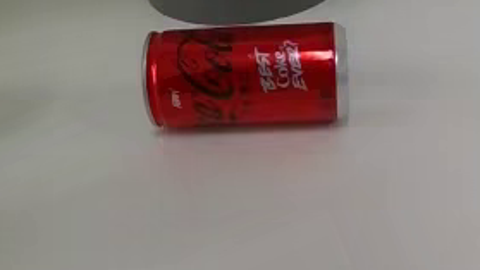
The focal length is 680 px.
- Width across the red can, please. Report lengths in centimeters. No need to be exact. Leave out the unit.
= 5
- length the red can please
Report lengths in centimeters. No need to be exact. Leave out the unit.
= 10
